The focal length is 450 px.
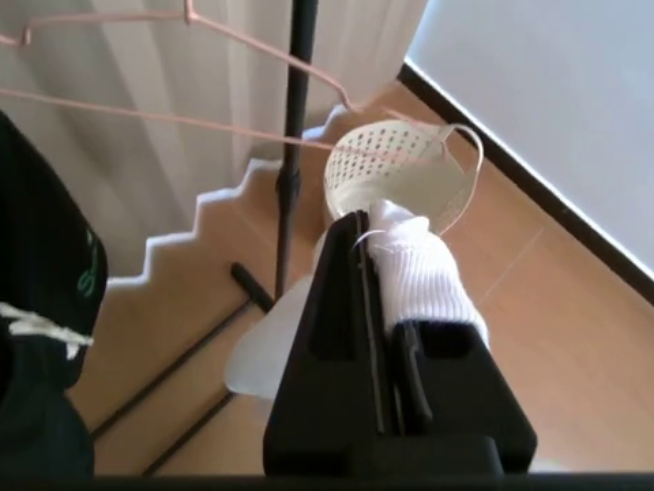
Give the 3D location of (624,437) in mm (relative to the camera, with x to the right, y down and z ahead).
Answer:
(935, 601, 1345)

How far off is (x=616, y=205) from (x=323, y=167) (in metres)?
0.99

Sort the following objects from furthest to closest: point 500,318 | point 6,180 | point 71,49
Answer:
point 500,318 → point 71,49 → point 6,180

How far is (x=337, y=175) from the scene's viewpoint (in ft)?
4.65

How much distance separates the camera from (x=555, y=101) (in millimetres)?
1362

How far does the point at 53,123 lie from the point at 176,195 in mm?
419

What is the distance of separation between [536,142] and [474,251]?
42.9cm

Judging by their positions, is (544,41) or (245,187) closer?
(544,41)

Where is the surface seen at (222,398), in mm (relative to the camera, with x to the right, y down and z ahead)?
(-289, 431, 1252)

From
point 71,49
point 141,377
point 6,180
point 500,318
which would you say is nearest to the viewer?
point 6,180

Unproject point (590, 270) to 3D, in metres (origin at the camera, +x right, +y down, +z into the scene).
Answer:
(0.973, 0.093, 1.596)

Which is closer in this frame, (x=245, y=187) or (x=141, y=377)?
(x=141, y=377)

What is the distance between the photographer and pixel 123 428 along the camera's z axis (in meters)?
1.20

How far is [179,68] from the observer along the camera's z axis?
0.93 metres

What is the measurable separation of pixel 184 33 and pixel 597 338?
60.49 inches

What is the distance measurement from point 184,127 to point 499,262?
112.9 centimetres

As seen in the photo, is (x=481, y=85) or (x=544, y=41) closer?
(x=544, y=41)

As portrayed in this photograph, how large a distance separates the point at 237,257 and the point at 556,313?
43.34 inches

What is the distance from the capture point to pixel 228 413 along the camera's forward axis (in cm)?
125.3

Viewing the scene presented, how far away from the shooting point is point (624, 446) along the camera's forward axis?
1333mm

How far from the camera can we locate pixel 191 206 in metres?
1.35

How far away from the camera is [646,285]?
4.968ft

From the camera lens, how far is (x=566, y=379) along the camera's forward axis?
140.8cm
